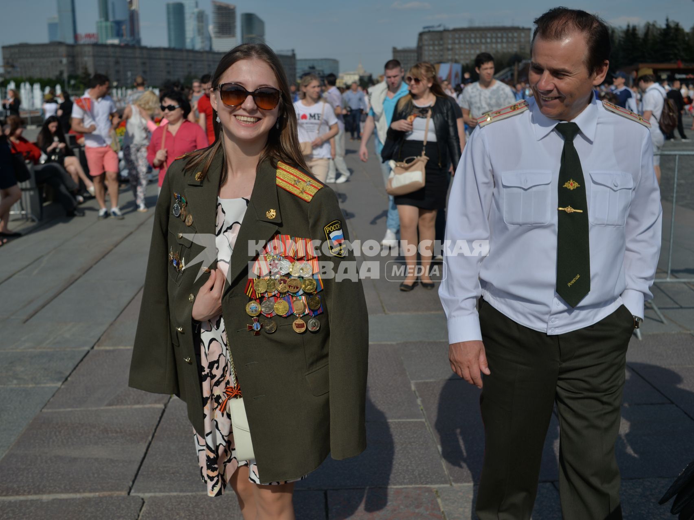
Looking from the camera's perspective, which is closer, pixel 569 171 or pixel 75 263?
pixel 569 171

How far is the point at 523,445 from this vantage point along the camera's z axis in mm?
2417

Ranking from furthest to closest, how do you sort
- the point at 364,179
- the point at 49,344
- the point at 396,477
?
the point at 364,179, the point at 49,344, the point at 396,477

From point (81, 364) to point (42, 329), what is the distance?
924 millimetres

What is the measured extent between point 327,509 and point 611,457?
4.08 feet

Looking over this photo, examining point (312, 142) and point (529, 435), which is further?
point (312, 142)

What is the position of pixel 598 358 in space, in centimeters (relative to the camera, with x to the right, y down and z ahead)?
(79, 31, 230)

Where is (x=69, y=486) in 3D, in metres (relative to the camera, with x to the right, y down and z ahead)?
(-1.24, 1.01, 3.21)

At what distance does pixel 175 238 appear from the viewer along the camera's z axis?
7.40 ft

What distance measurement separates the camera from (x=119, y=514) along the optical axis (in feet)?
9.86

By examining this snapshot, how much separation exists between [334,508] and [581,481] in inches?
43.9

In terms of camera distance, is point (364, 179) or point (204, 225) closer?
point (204, 225)

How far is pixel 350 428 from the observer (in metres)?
2.15

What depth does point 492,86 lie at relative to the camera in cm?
921

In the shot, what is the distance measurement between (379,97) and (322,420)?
7771 millimetres

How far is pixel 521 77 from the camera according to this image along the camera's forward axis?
29.3m

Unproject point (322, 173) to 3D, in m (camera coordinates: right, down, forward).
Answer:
(-0.32, -1.12, 9.37)

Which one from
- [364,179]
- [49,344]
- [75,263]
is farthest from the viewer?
[364,179]

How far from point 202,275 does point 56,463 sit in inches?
71.6

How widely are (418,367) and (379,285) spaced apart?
210 centimetres

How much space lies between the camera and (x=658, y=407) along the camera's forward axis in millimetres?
3971

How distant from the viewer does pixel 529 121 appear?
2287 millimetres

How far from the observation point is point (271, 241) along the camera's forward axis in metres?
2.12
